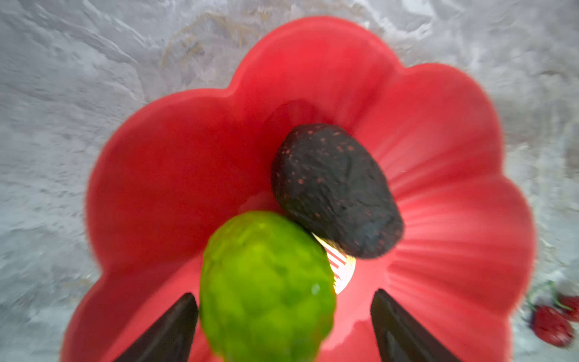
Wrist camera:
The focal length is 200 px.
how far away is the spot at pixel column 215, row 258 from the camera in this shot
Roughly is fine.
4 in

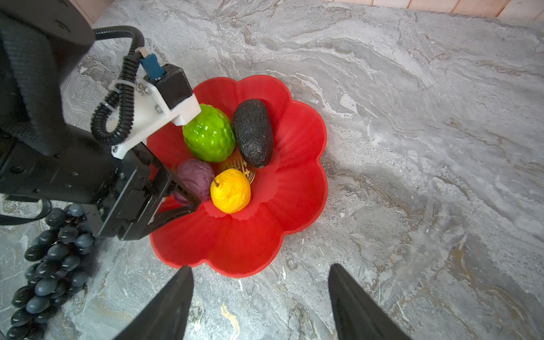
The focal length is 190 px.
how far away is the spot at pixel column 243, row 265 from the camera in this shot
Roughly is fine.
8 in

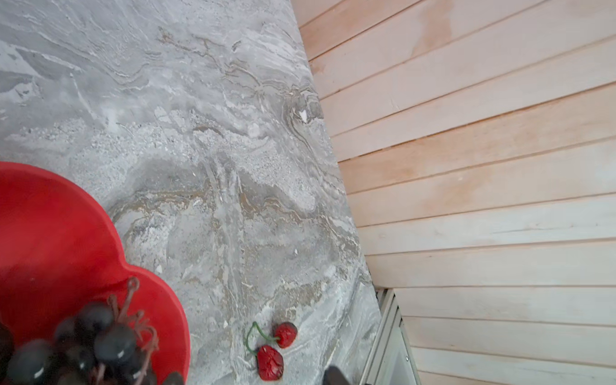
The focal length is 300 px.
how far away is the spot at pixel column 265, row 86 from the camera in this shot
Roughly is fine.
15 in

